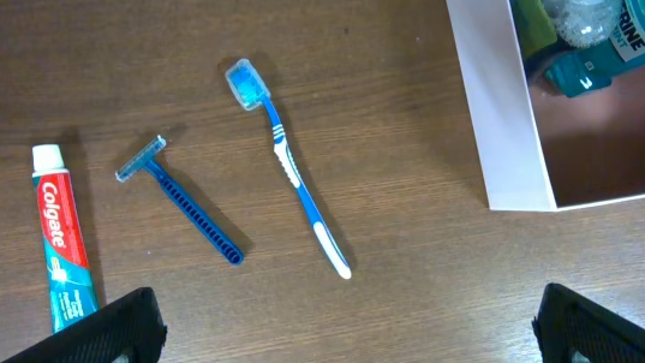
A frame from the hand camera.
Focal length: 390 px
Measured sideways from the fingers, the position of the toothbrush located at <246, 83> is 8 cm to the left.
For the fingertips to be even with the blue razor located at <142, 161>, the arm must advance 20 cm.
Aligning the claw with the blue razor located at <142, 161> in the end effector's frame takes 16 cm to the left and 5 cm down.
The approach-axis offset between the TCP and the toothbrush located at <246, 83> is 23 cm.
